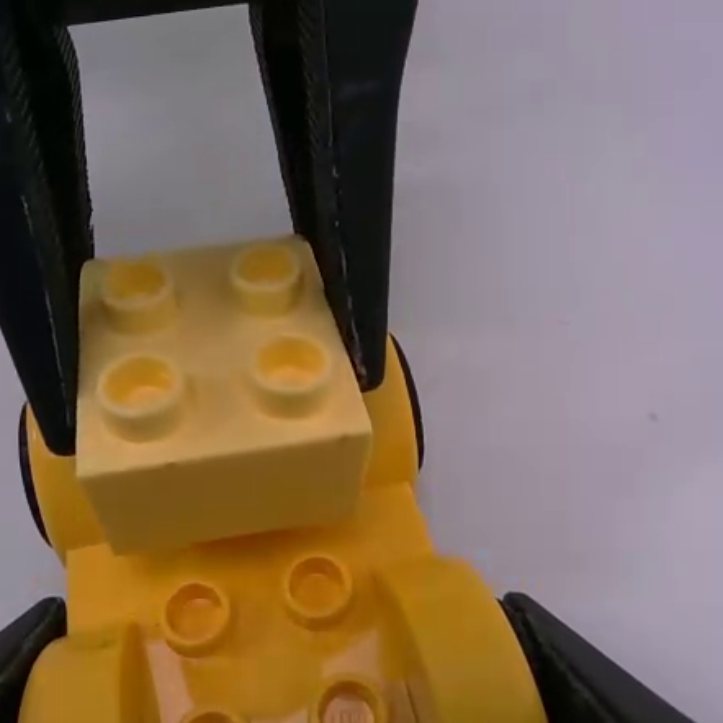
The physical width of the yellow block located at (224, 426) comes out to 3.4 cm.
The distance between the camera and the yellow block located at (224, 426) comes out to 7.5 cm.
